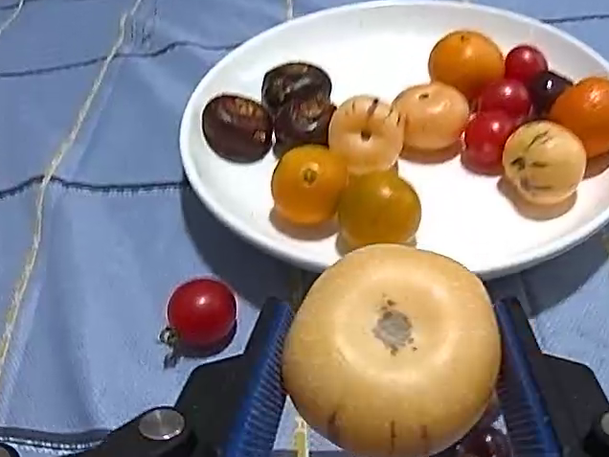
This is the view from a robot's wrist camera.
Question: Do you think the pale yellow round fruit at (392, 353) is narrow enough for the gripper fingers if they open to 3 in? (yes/no)
Answer: yes

Question: So to get the white plate at (371, 41) to the pale yellow round fruit at (392, 353), are we moving it closer to the camera or farther from the camera?
Answer: closer

Question: In this photo, which way must the pale yellow round fruit at (392, 353) travel vertically to reach the white plate at (371, 41): up or down?
Answer: up

